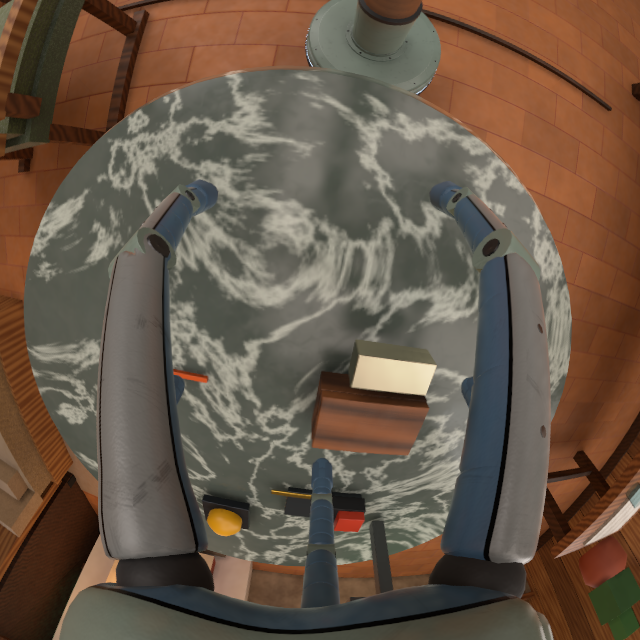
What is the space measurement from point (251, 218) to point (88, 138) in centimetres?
108.3

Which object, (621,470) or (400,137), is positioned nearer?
(400,137)

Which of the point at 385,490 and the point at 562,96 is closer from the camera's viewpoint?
the point at 385,490

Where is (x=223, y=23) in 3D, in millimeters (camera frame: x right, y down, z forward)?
(-399, -1226, 829)

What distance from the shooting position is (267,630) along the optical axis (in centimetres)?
2.2

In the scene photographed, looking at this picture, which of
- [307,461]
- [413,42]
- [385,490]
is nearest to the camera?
[307,461]

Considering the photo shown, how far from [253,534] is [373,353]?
26.59 inches

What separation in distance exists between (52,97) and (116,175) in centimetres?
80.3

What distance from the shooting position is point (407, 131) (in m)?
0.343

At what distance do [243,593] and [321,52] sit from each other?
3.337 metres

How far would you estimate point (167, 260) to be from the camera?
71 mm

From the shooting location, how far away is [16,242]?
3.831ft

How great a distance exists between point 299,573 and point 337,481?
285.7cm

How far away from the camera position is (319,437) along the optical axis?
0.436 meters

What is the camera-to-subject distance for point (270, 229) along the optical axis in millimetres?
397

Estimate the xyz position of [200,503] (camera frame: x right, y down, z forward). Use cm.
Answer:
(-29.5, 45.3, 63.9)

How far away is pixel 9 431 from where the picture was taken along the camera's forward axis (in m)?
1.196

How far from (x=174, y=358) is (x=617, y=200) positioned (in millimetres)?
2060

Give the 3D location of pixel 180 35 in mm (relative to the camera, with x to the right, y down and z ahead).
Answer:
(-594, -1212, 837)

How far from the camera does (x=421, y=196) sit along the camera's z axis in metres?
0.376

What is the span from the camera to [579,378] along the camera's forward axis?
146.8 cm

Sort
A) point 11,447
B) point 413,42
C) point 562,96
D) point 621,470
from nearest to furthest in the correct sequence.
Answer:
point 413,42 → point 562,96 → point 11,447 → point 621,470
